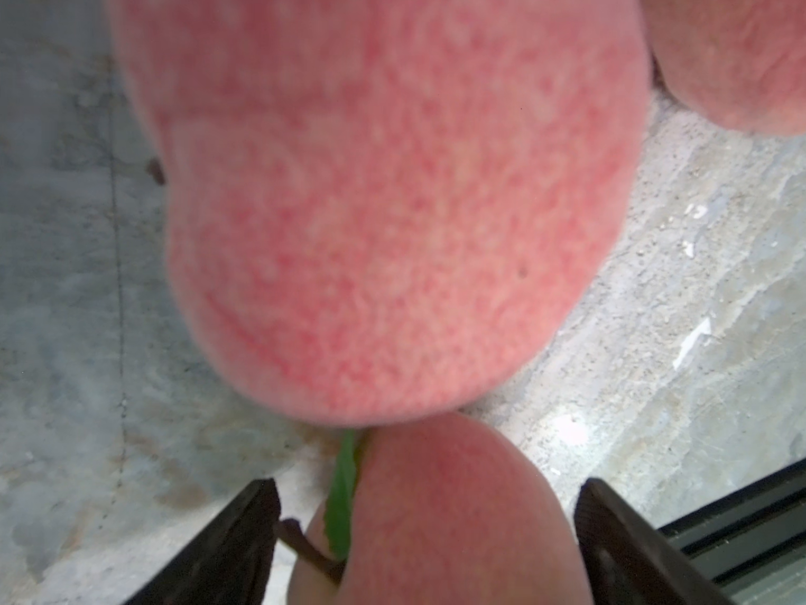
hand-frame displacement to the peach at [787, 53] ... Right: 2.8 inches, then up: 3.8 inches, then forward: 0.8 inches
